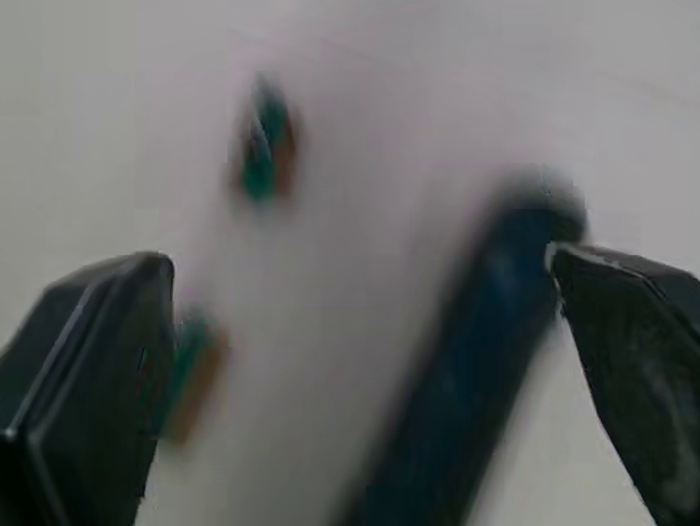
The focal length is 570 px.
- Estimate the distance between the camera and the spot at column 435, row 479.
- About 186 millimeters.
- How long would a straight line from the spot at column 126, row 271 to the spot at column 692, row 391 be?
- About 73 millimeters.
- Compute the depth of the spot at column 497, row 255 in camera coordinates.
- About 215 millimeters.
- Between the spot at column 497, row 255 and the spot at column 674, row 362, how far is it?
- About 146 millimeters.
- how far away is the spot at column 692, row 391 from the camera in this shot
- About 68 millimeters.
